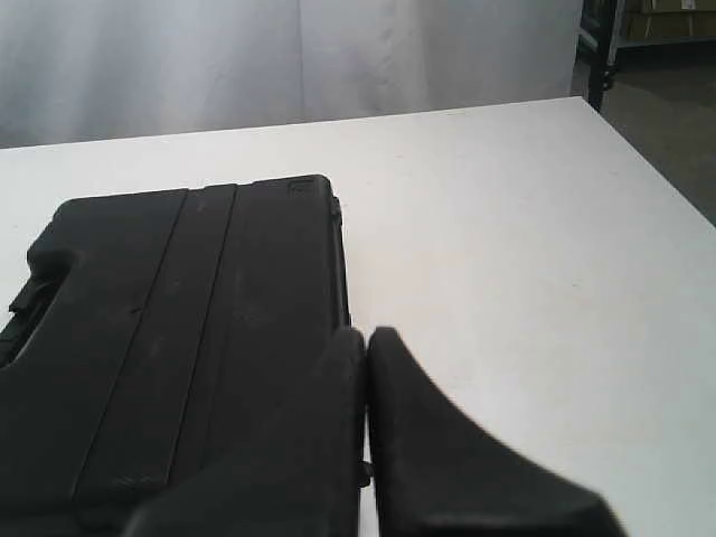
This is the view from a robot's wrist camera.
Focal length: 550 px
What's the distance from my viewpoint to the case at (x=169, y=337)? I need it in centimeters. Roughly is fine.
30cm
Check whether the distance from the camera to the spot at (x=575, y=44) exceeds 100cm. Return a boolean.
False
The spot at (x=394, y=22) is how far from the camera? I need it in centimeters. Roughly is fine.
68cm
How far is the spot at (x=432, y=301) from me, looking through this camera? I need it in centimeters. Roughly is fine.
40cm
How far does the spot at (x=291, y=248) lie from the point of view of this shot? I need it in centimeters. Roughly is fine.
35cm
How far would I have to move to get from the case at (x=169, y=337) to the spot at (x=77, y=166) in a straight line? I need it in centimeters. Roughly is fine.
38cm
